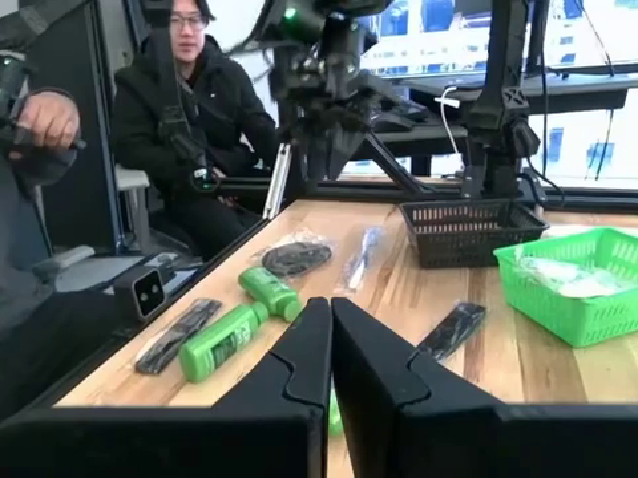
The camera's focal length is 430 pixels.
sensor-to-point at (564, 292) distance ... 36.0 centimeters.
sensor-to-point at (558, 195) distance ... 71.6 centimeters.
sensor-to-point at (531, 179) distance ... 70.8 centimeters.
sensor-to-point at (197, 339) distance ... 36.5 centimeters.
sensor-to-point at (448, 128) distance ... 106.3 centimeters.
